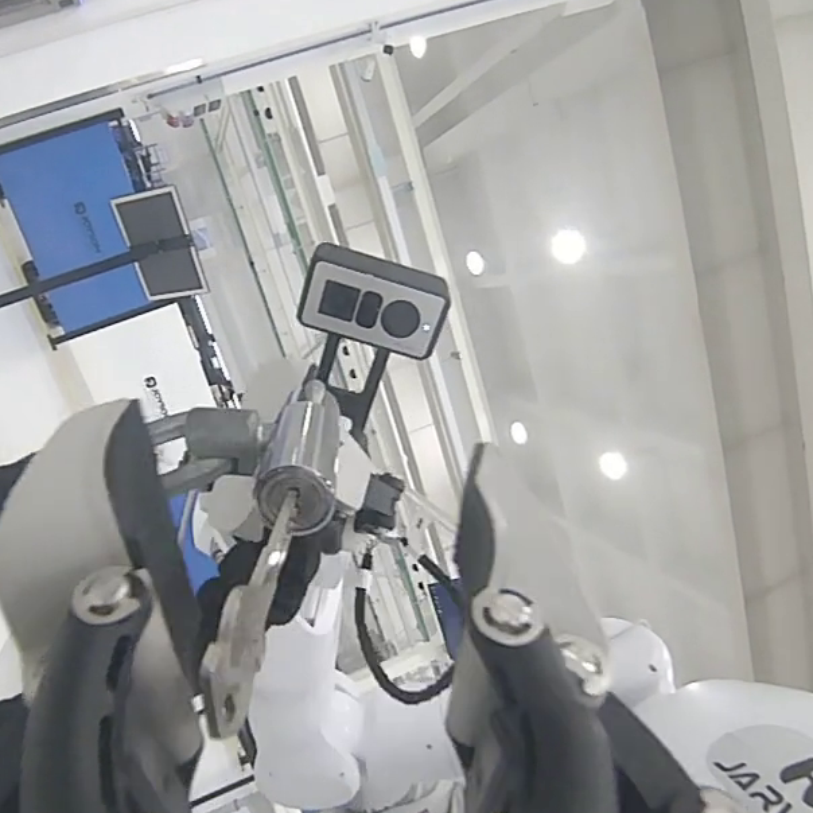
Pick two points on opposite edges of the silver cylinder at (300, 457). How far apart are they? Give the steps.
True size: about 1.7 cm
Edge pixels: (264, 454), (336, 460)
Size in the image = sqrt((336 - 264)^2 + (460 - 454)^2) = 72 px
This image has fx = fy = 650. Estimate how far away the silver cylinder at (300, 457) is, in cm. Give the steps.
Depth = focal length * true size / size in the image = 650 * 1.7 / 72 = 15.3 cm
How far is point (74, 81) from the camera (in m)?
3.851
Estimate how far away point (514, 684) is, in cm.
8.0
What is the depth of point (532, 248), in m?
5.113
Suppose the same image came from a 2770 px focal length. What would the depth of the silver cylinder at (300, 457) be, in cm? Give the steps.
Depth = focal length * true size / size in the image = 2770 * 1.7 / 72 = 65.4 cm
